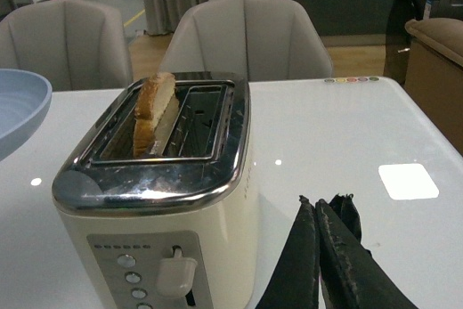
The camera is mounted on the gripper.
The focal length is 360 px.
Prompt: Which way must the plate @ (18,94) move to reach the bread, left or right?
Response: right

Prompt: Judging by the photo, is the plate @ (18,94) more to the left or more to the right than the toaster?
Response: left

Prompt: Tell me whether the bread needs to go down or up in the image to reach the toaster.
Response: down

